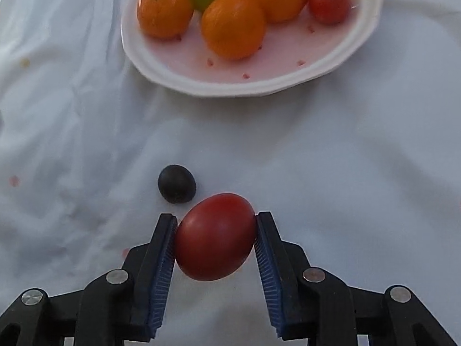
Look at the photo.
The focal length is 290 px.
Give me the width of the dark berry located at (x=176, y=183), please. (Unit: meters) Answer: 0.023
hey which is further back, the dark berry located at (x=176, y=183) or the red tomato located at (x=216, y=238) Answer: dark berry
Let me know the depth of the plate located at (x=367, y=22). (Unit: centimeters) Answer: 14.7
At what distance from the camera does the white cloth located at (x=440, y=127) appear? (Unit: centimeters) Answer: 13.0
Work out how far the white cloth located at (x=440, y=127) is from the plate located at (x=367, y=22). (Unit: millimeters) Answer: 75
